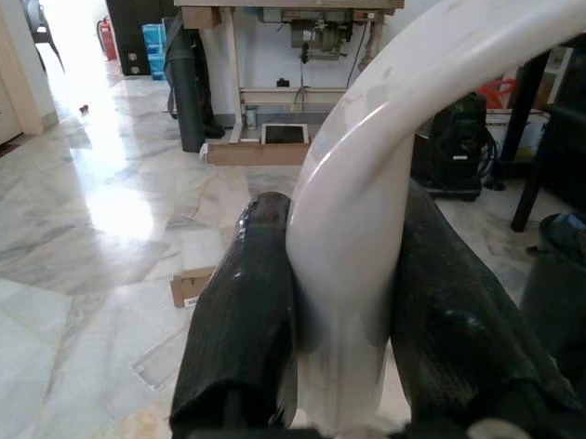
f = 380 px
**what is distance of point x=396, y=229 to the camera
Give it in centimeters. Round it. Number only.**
6

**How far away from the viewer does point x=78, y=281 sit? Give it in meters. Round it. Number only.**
1.11

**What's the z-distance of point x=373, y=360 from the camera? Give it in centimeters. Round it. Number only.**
8

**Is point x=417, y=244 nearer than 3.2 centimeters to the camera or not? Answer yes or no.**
No

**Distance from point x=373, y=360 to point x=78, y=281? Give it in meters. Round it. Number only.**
1.23

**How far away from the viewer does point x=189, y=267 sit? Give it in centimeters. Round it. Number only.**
118

